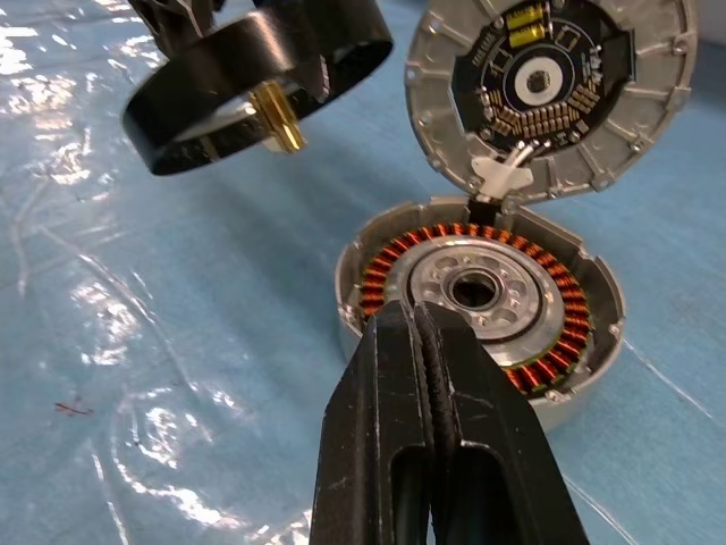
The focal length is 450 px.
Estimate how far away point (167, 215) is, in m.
0.226
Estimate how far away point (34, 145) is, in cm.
27.1
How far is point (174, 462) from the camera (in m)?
0.140
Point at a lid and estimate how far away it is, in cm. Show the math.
Location: (535, 99)
Edge pixels: (407, 105), (683, 105)
Apparent span = 683 − 407 = 276 px
Physical span ≈ 9.0 cm
Distance from the camera = focal length × physical span ÷ apparent span = 450 × 9.0 ÷ 276 = 14.7 cm
